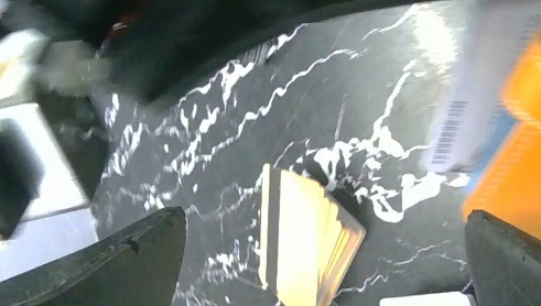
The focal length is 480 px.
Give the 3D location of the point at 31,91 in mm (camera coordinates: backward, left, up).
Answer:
(-123, 57, 15)

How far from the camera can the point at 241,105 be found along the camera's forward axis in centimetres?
36.9

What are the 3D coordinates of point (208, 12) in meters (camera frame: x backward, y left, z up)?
(-0.102, 0.012, 0.029)

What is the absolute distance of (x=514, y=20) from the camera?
13.2cm

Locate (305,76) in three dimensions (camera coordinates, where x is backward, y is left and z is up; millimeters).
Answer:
(-310, -24, 50)

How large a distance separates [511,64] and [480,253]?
0.059 metres

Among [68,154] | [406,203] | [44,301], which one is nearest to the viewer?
[44,301]

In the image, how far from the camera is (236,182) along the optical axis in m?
0.389

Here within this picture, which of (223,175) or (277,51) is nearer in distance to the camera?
(277,51)

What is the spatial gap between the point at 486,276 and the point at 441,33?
0.144 metres

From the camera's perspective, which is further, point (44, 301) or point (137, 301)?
point (137, 301)

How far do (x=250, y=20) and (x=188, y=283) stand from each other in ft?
1.328

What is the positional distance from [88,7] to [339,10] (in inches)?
2.18

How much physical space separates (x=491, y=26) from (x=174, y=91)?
0.091 metres

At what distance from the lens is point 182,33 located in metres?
0.102

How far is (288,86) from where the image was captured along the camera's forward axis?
12.81 inches

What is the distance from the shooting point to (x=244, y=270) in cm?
39.5

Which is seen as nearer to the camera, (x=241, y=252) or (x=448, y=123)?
(x=448, y=123)

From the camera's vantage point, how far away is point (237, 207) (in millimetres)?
391

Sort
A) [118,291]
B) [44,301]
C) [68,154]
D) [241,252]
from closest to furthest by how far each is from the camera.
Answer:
[44,301]
[118,291]
[68,154]
[241,252]

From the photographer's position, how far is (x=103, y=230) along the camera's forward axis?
25.39 inches

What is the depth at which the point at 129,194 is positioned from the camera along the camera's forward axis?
0.560 metres

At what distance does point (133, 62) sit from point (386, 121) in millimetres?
184
